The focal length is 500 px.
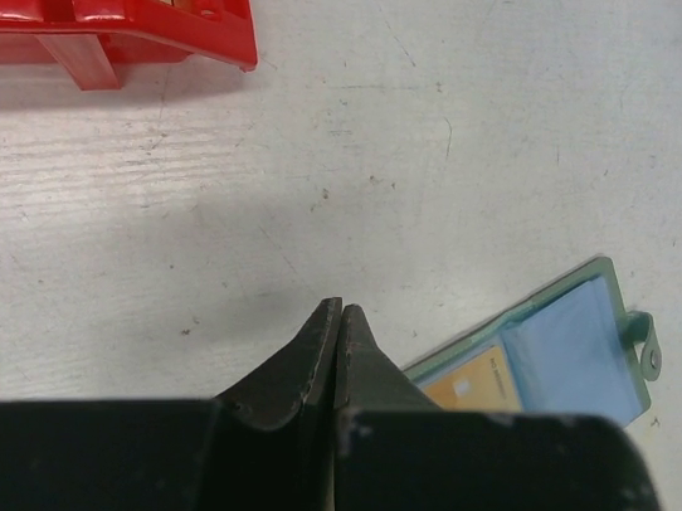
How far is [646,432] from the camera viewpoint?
305mm

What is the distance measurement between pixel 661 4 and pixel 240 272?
28.0cm

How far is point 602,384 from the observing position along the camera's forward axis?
0.912ft

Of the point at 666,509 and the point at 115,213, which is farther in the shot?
the point at 666,509

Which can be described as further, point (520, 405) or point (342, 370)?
point (520, 405)

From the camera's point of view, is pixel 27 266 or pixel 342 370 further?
pixel 27 266

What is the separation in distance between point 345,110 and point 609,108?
0.516 feet

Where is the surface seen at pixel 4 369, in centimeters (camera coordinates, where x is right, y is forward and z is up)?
(-12.9, 19.2, -4.4)

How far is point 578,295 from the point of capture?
266 mm

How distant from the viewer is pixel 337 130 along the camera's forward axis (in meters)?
0.224

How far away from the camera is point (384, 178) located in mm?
234

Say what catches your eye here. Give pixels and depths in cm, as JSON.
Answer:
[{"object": "card holder", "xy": [575, 346], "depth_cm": 26.8}]

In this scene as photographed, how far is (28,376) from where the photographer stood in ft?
0.640

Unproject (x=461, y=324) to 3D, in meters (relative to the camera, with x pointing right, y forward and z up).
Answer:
(0.062, 0.255, -0.036)

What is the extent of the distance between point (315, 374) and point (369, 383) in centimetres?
1.1

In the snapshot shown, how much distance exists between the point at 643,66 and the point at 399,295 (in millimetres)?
197

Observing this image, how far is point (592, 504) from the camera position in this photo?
0.094 feet

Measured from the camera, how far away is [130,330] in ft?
0.673
